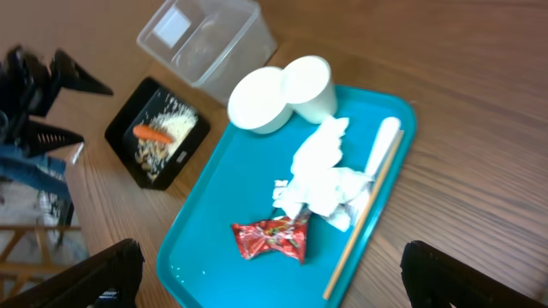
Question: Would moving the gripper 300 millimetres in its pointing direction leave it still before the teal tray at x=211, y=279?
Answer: nope

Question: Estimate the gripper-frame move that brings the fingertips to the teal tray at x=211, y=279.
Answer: 9.4 centimetres to the left / 28.5 centimetres down / 23.6 centimetres forward

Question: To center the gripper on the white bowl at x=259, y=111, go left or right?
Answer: left

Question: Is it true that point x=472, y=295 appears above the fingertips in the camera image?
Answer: nope

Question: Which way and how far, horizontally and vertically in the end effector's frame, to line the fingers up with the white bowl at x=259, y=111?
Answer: 2.3 centimetres to the left / 6.3 centimetres down

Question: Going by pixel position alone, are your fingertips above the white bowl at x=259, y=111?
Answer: nope

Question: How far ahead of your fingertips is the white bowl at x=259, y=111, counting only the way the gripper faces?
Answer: around 39.2 centimetres

